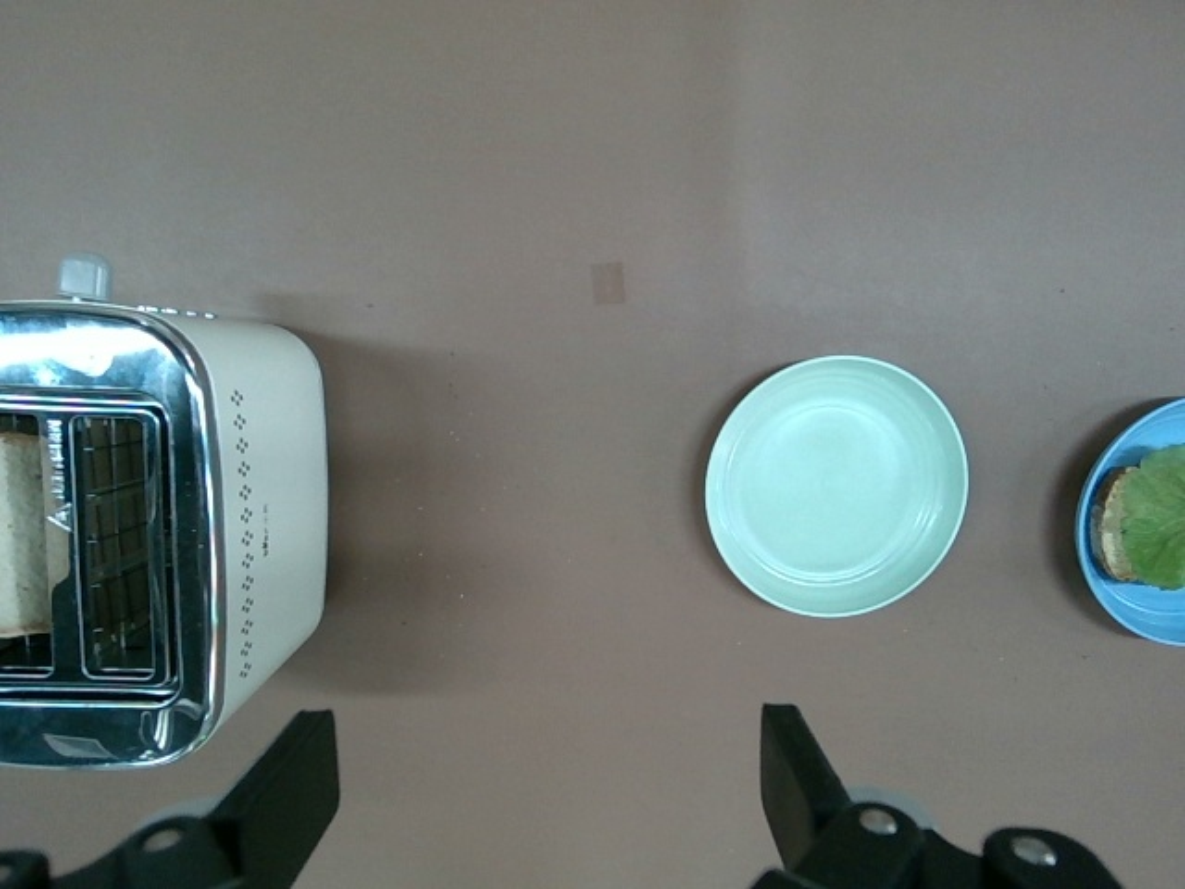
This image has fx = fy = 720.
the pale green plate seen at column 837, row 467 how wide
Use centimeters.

19.8

